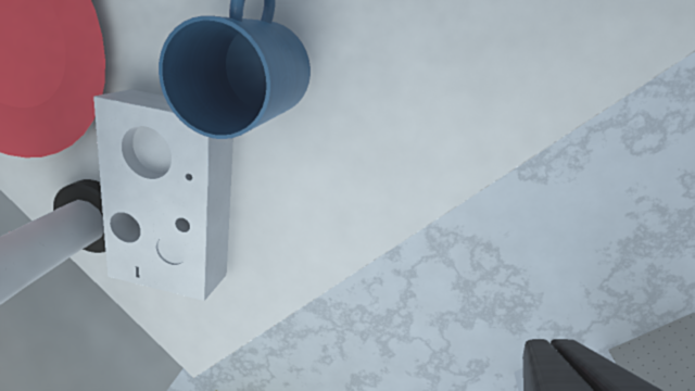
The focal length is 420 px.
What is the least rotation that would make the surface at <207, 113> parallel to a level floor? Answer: 90 degrees
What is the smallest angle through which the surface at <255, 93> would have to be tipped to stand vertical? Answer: 90 degrees
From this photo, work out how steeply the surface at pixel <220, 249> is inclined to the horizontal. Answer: 90 degrees
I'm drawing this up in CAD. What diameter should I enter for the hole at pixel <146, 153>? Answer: 0.054m
